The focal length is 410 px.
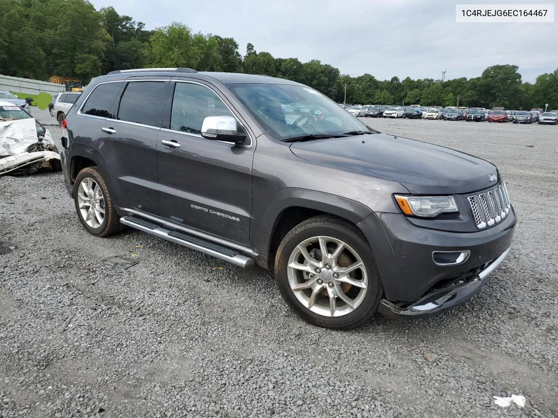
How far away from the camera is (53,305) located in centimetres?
348

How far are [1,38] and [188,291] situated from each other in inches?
3577

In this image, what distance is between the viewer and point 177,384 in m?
2.56

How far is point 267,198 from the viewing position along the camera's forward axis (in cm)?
326

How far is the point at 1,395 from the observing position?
2443mm

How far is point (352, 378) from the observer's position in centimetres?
264

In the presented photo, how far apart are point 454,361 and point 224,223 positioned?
206 cm

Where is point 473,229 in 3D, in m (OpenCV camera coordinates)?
(1.32, 0.14, 2.80)

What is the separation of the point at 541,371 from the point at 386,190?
1552mm

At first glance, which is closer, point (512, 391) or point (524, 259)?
point (512, 391)

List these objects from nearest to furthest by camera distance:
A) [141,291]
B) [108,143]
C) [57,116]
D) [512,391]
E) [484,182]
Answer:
1. [512,391]
2. [484,182]
3. [141,291]
4. [108,143]
5. [57,116]

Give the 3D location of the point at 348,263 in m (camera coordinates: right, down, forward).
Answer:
(0.51, 0.40, 3.03)

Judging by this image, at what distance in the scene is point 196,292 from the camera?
3742 mm

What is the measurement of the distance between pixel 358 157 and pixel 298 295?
3.80 feet

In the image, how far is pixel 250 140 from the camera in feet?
11.2

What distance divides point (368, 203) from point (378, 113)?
176ft

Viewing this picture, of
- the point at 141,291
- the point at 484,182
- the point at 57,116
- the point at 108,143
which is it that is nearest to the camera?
the point at 484,182

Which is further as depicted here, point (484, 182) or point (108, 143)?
point (108, 143)

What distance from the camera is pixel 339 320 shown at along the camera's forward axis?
306 cm

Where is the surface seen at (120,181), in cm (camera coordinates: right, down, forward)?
(-171, -29, 446)

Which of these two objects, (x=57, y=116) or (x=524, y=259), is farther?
(x=57, y=116)

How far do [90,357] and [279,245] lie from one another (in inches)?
61.4

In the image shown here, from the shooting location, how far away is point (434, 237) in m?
2.65
